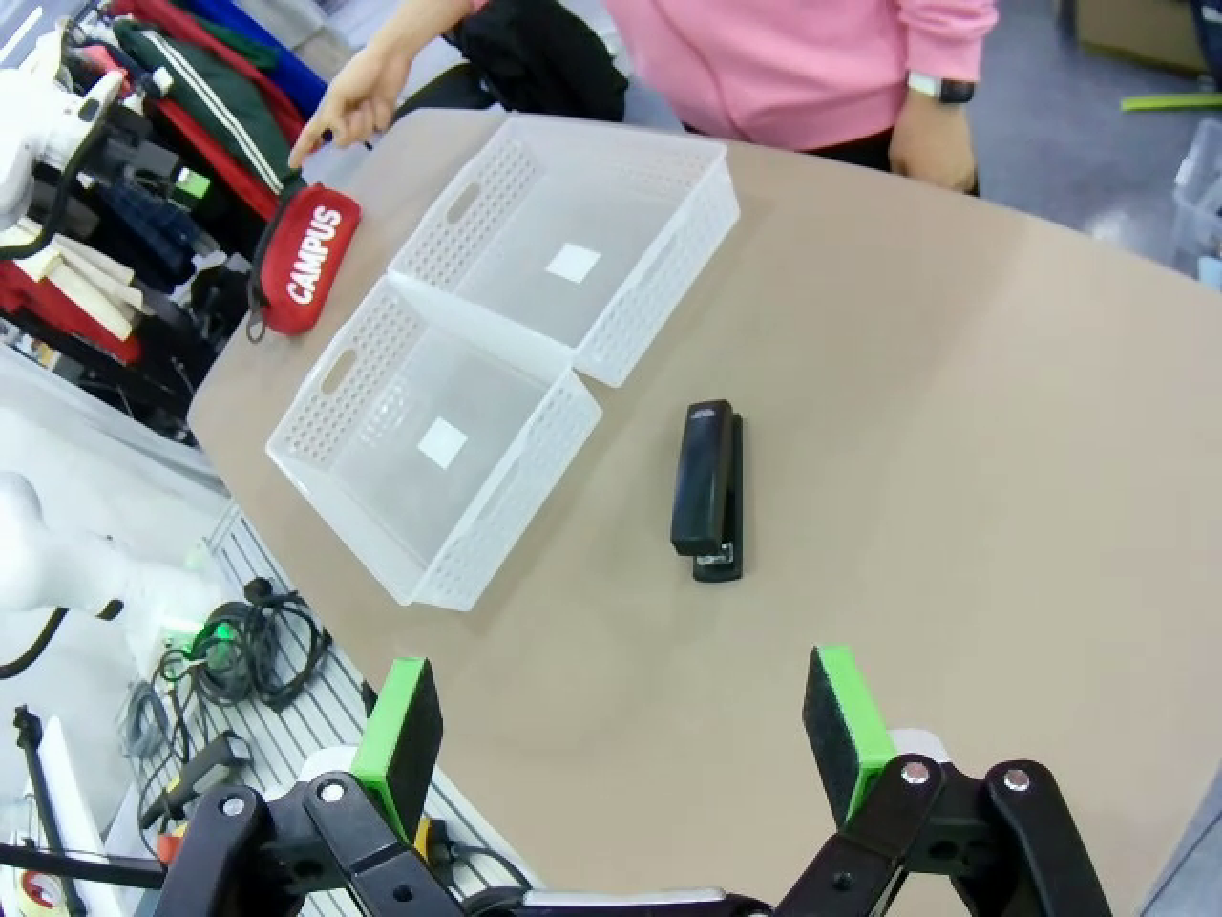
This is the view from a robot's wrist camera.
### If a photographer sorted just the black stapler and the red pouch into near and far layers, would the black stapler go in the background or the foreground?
the foreground

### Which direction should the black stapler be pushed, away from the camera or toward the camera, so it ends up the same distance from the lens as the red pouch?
away from the camera

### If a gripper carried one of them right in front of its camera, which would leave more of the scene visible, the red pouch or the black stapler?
the black stapler

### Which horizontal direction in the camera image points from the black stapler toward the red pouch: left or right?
left

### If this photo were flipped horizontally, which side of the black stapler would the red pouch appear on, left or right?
right

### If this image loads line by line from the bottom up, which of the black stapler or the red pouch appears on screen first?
the black stapler

